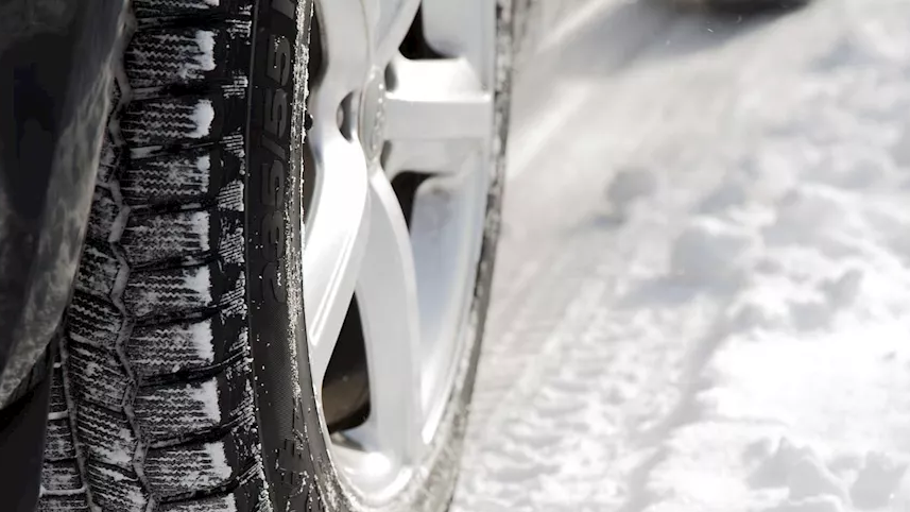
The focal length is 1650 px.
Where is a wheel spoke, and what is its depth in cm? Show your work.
Pixel: (391, 328)
Edge pixels: (379, 173), (404, 464)
Apparent span = sqrt((404 - 379)**2 + (464 - 173)**2) = 292 px
Real span ~ 15.1 cm
Distance = focal length * real span / apparent span = 1650 * 15.1 / 292 = 85.3 cm
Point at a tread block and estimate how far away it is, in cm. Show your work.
Pixel: (184, 289)
Edge pixels: (124, 299), (241, 280)
Apparent span = sqrt((241 - 124)**2 + (299 - 280)**2) = 119 px
Real span ~ 4.4 cm
Distance = focal length * real span / apparent span = 1650 * 4.4 / 119 = 61.0 cm
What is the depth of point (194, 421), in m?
0.638
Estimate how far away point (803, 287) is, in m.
1.094
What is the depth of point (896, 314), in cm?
105.6
